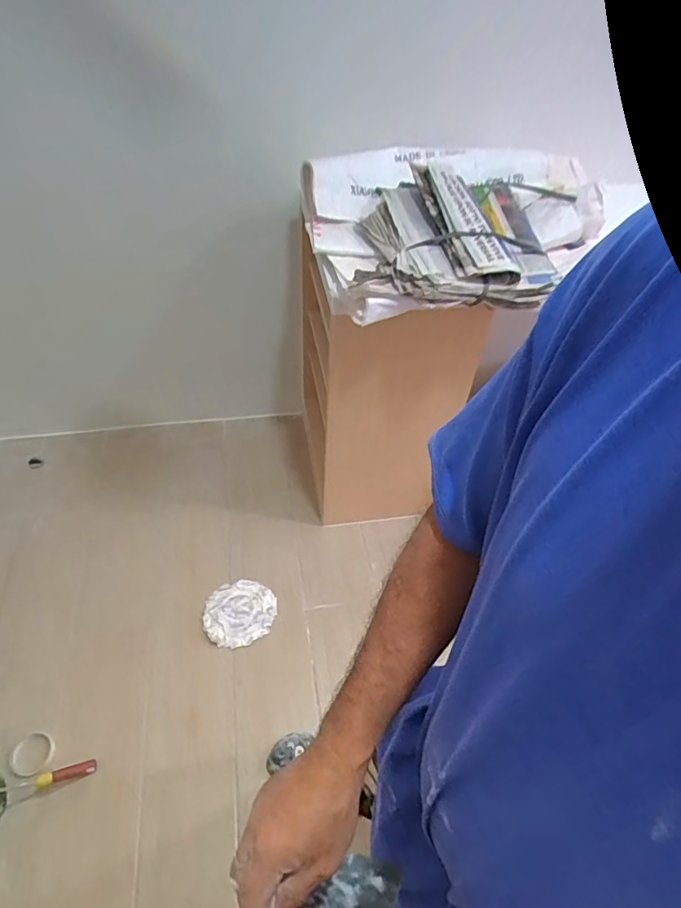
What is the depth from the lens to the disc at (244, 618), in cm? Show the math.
Edge pixels: (202, 614), (277, 614)
True span parallel to the image plane ≈ 20.8 cm
Apparent span = 277 - 202 = 75 px
Focal length ≈ 520 px
Distance from the camera = focal length · true span / apparent span = 520 · 20.8 / 75 = 144.2 cm
